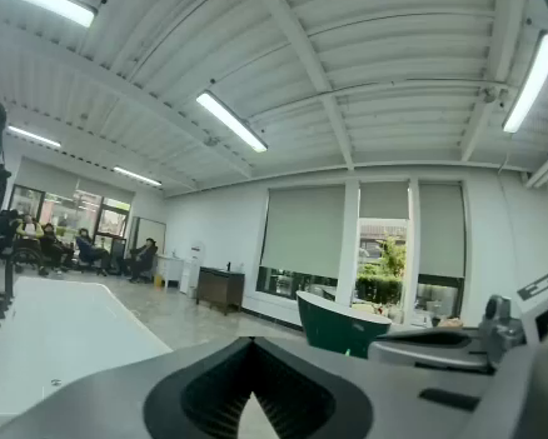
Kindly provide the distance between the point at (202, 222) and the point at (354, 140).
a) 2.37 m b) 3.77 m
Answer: b
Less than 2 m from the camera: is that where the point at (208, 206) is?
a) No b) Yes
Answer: a
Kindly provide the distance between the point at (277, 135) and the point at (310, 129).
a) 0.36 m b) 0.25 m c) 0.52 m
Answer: c
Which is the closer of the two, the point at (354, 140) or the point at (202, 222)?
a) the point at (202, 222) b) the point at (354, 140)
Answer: b
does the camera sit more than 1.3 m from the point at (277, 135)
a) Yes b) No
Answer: a
